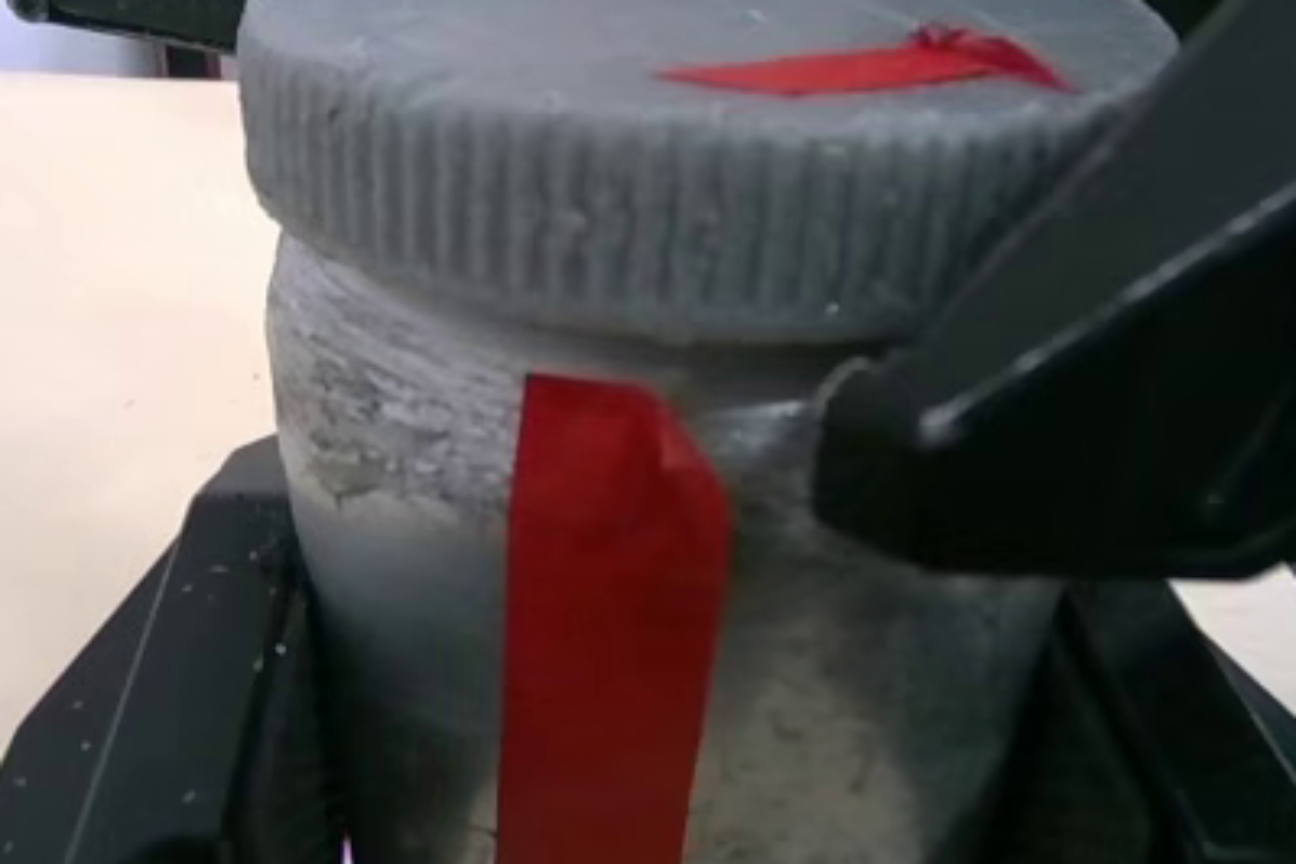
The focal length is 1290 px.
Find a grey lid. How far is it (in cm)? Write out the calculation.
Position in the image: (462, 128)
Opposite edges: (243, 79), (1070, 161)
Size in the image = sqrt((1070 - 243)^2 + (161 - 79)^2) = 831 px
Actual size: about 3.8 cm
Depth = focal length * actual size / size in the image = 1290 * 3.8 / 831 = 5.9 cm
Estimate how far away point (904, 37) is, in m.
0.063
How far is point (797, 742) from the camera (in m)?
0.061
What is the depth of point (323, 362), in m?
0.063
